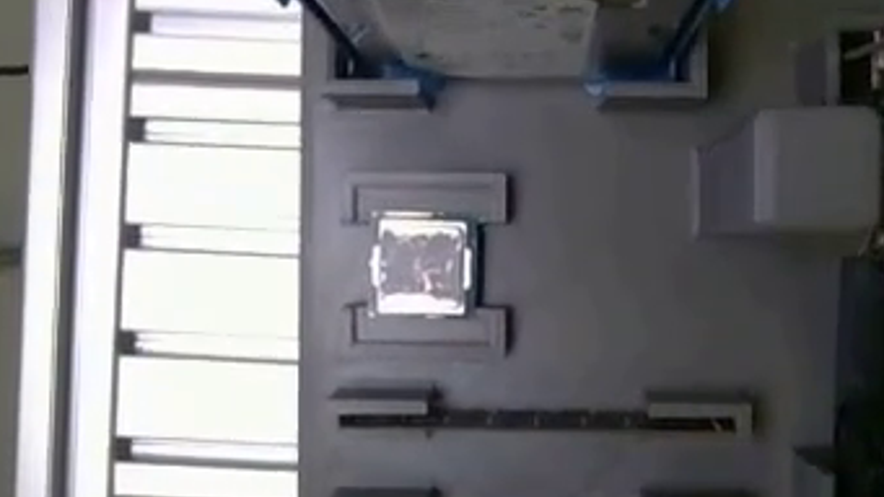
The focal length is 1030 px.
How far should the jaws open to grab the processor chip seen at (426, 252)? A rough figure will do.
about 3 cm
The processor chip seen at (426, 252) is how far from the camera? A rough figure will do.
about 36 cm
